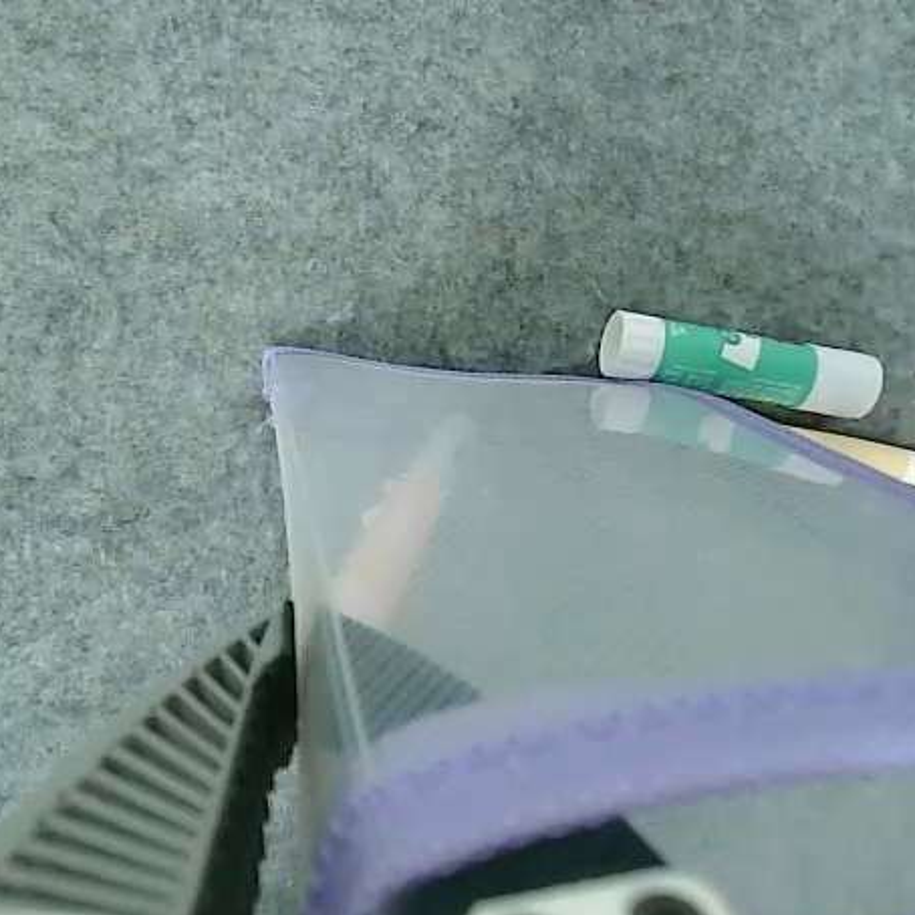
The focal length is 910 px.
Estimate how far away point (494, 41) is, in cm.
27.7
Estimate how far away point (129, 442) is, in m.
0.267
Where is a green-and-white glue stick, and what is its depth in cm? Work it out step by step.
Location: (738, 361)
Edges: (601, 341), (881, 391)
Size in the image = √((881 − 601)² + (391 − 341)²) = 284 px
Actual size ≈ 8.4 cm
Depth = focal length × actual size ÷ size in the image = 910 × 8.4 ÷ 284 = 26.9 cm
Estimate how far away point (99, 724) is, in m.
0.266
